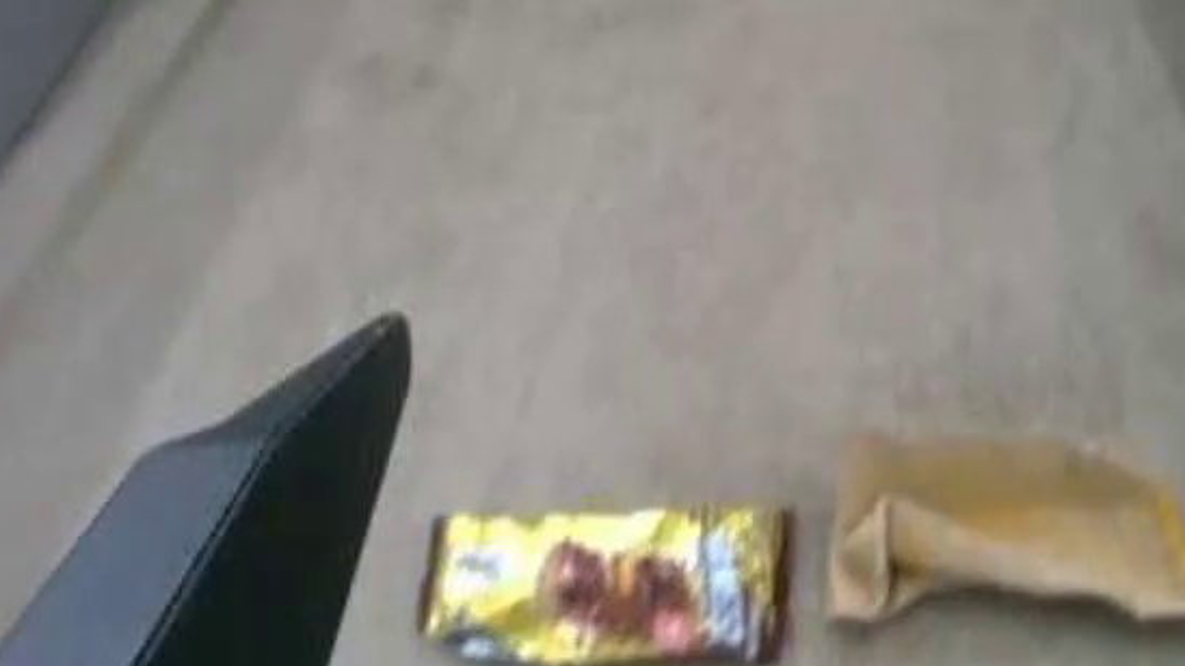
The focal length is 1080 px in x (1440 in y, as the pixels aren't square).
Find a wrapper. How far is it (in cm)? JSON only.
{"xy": [606, 582], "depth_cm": 57.2}
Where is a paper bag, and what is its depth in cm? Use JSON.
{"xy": [1013, 530], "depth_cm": 51.2}
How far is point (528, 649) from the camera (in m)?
0.556
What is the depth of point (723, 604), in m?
0.551
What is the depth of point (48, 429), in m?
0.772
